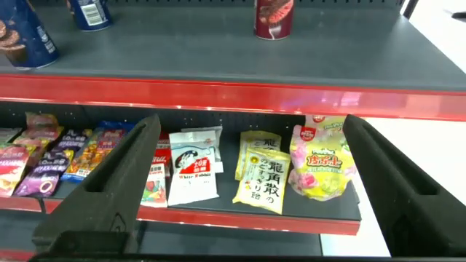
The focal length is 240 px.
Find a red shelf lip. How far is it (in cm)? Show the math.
Position in the image: (275, 98)
Endpoints: (232, 111), (233, 82)
Apparent size = √((233 − 232)² + (111 − 82)²) = 29 px
Physical size ≈ 3.9 cm
Distance = focal length × physical size / apparent size = 240 × 3.9 / 29 = 32.3 cm
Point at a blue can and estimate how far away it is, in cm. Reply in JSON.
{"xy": [28, 47], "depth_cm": 34.0}
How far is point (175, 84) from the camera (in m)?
0.331
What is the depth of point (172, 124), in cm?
85.0
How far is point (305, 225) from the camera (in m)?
0.652
